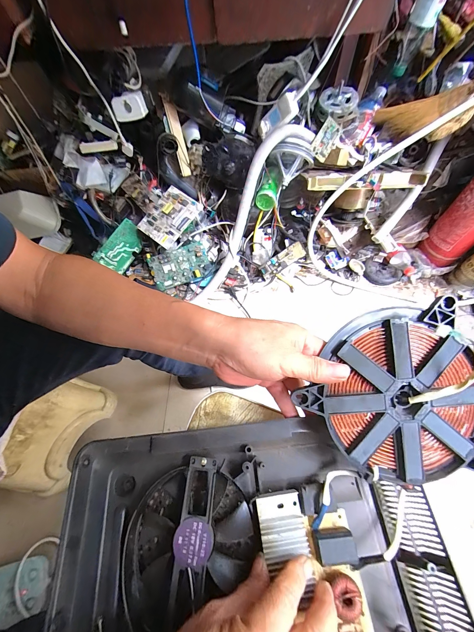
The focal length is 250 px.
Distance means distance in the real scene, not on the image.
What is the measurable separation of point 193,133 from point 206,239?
0.334 m

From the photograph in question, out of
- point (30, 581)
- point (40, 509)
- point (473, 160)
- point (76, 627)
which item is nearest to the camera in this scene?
point (76, 627)

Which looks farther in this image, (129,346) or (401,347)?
(129,346)

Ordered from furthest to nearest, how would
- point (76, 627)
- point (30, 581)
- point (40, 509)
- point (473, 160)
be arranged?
point (473, 160)
point (40, 509)
point (30, 581)
point (76, 627)

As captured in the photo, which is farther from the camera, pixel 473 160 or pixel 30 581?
pixel 473 160

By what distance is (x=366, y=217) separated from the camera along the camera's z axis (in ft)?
2.932

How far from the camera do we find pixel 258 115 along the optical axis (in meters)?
0.802

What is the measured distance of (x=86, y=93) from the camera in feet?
2.236

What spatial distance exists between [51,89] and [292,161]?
30.07 inches

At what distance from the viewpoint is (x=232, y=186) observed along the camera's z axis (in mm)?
905

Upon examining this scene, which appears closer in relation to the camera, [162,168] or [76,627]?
[76,627]

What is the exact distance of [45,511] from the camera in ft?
2.205

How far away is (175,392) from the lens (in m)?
0.802

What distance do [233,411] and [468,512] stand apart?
0.278 m

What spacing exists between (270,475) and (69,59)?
0.981m

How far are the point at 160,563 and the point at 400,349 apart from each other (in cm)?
31.0

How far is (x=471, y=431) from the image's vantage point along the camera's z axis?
0.813 ft

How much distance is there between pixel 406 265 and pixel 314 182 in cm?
44.9

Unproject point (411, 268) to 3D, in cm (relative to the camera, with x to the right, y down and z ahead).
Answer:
(62.1, -16.9, 88.9)

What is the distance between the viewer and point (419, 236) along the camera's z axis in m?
0.902

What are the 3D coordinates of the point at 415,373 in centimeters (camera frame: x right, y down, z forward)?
(17.4, 5.6, 24.4)

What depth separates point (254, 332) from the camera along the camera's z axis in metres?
0.232

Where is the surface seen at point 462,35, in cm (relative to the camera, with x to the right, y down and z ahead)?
(57.4, -71.5, 63.7)
